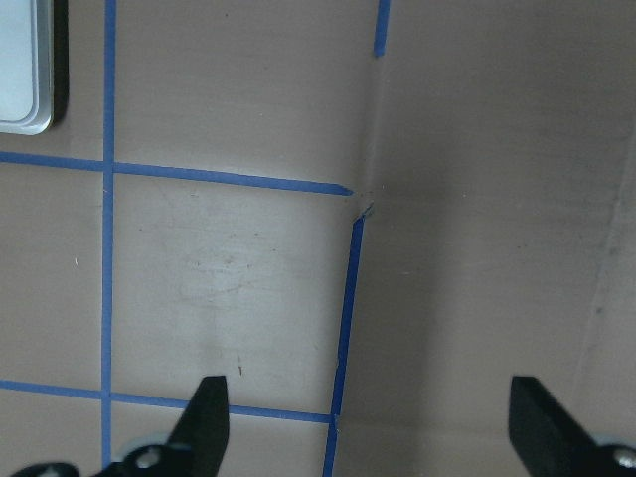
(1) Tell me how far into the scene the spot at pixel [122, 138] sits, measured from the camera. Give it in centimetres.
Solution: 42.7 centimetres
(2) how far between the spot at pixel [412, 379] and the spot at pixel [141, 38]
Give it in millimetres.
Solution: 412 millimetres
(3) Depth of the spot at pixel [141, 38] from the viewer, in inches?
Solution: 16.0 inches
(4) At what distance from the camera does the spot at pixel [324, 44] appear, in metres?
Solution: 0.408 metres
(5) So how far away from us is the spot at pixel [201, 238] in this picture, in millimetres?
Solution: 446 millimetres
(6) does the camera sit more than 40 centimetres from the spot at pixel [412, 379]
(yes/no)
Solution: yes
